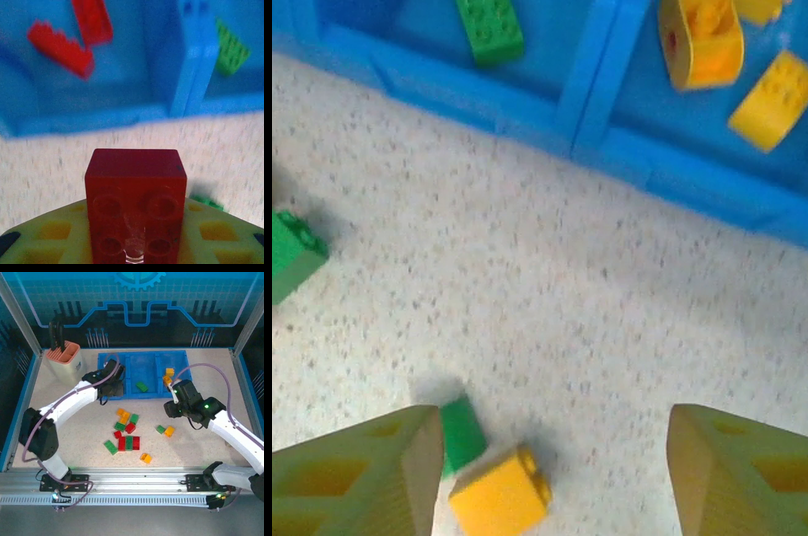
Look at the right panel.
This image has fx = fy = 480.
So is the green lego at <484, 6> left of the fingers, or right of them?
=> left
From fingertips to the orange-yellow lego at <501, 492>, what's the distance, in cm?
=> around 16.0 cm
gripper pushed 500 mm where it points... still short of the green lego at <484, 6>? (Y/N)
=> N
